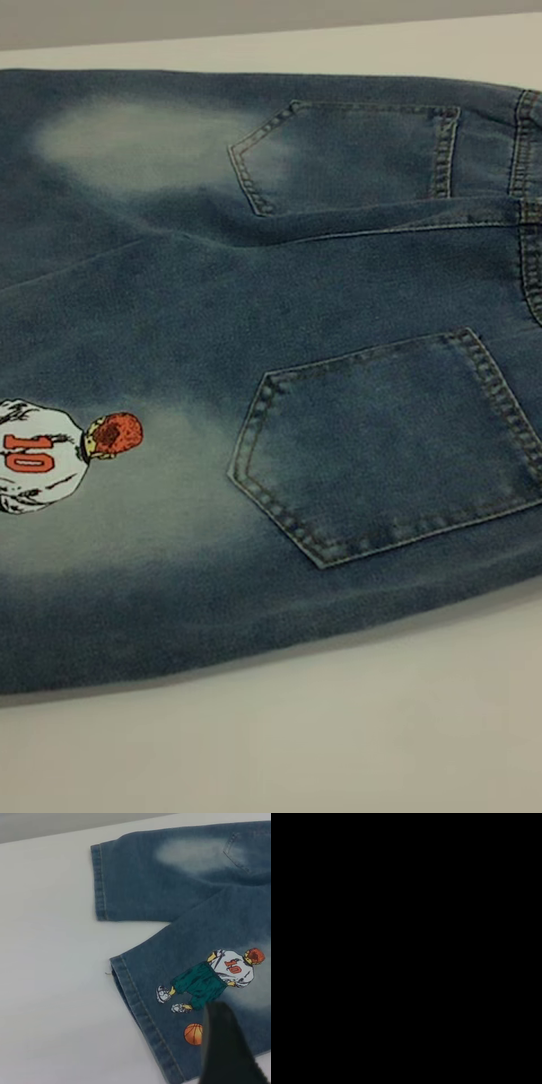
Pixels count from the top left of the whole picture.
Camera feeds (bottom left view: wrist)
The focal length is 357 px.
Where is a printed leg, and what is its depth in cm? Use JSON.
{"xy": [205, 996], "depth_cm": 47.5}
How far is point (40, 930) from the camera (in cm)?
56.3
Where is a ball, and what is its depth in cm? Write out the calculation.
Pixel: (193, 1034)
Edge pixels: (192, 1045), (194, 1023)
Apparent size = √((194 − 192)² + (1045 − 1023)²) = 22 px
True size ≈ 2.8 cm
Depth = focal length × true size / apparent size = 357 × 2.8 / 22 = 45.4 cm
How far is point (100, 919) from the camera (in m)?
0.572
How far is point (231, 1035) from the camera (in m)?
0.100
